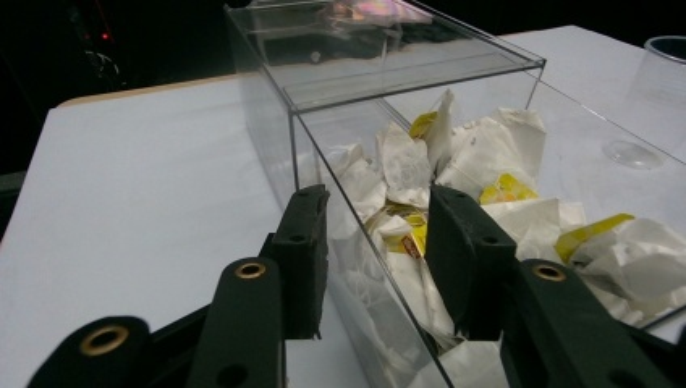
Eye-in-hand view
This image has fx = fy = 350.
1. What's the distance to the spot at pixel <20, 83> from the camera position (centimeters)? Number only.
106.6
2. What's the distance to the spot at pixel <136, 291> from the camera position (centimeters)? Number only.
21.5
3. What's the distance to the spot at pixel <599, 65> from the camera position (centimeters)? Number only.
48.8
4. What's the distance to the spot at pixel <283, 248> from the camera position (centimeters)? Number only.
7.6
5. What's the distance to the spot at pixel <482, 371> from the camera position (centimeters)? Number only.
11.0
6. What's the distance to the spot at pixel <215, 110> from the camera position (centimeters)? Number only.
38.0
